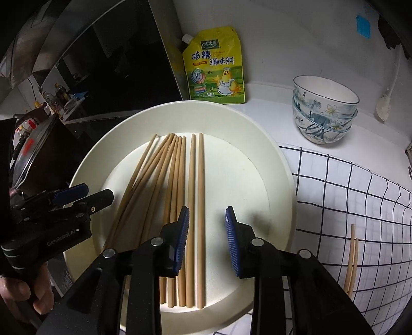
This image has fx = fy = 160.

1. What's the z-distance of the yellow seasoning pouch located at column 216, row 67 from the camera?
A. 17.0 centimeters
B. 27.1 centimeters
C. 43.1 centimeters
B.
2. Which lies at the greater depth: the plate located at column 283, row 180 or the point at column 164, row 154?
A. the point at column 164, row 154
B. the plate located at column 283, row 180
A.
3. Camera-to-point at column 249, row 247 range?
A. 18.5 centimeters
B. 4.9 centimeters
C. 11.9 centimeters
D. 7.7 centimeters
D.
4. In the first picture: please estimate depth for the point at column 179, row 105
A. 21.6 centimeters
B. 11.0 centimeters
A.
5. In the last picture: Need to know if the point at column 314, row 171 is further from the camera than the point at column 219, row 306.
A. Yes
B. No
A.
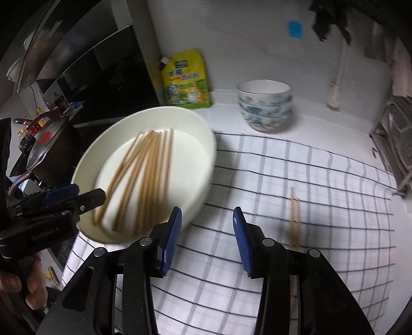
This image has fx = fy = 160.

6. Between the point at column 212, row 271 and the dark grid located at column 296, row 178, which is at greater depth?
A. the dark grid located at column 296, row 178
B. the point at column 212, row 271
A.
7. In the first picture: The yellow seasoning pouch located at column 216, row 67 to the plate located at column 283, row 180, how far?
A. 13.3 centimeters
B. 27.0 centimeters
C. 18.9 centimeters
B.
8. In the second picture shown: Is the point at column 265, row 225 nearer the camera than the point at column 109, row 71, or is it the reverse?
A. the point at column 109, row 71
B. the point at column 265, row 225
B.
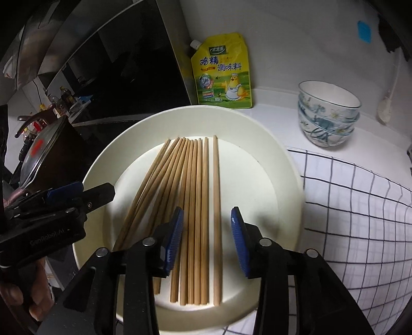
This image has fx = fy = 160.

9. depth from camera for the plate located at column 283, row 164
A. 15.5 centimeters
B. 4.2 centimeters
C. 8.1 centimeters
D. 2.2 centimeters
A.
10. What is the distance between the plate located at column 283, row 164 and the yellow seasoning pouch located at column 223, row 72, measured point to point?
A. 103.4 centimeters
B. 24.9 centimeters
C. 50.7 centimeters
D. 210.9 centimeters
B.
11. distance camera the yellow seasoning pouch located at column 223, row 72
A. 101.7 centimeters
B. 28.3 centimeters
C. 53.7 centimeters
B.
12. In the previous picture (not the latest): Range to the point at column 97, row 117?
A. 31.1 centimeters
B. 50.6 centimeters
B.
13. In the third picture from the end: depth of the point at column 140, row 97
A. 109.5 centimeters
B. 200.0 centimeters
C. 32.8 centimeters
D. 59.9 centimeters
C.
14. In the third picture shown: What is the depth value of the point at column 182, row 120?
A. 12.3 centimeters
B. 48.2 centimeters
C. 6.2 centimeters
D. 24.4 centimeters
D.
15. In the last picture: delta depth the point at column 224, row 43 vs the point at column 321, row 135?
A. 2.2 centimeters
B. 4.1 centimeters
B.
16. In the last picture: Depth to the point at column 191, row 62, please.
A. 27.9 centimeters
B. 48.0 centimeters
A.
